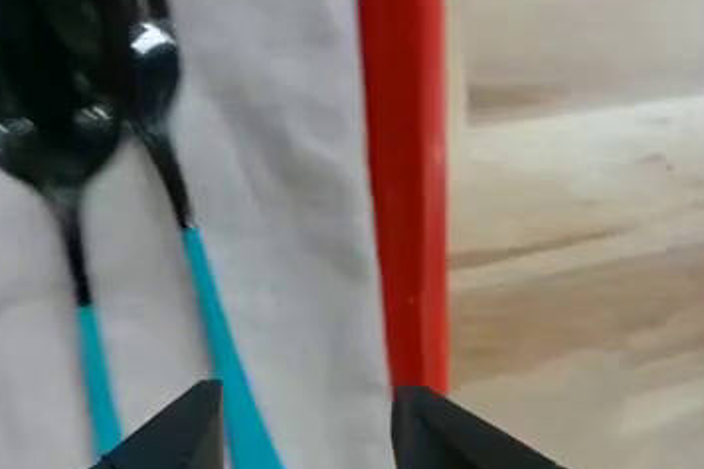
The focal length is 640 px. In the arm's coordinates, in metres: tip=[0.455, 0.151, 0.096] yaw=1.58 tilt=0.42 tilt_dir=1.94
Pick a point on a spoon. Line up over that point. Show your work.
Spoon: pixel (68, 220)
Where the gripper would land: (187, 320)
Error right in the image ≈ -0.032 m
Error up in the image ≈ 0.029 m
Image right, in the arm's axes = (cos(yaw), sin(yaw)) = (cos(1.58), sin(1.58)) = (-0.009, 1.000)
Image up, in the arm's axes = (-sin(yaw), cos(yaw)) = (-1.000, -0.009)
Move = error right · image right + error up · image up = -0.032 · (-0.009, 1.000) + 0.029 · (-1.000, -0.009) = (-0.029, -0.032) m
Target = tip + move = (0.455, 0.151) + (-0.029, -0.032) = (0.426, 0.119) m
Length of the move = √((-0.029)² + (-0.032)²) = 0.043 m
Lined up before moving (within 0.02 m)? 0.043 ≥ 0.02, so no
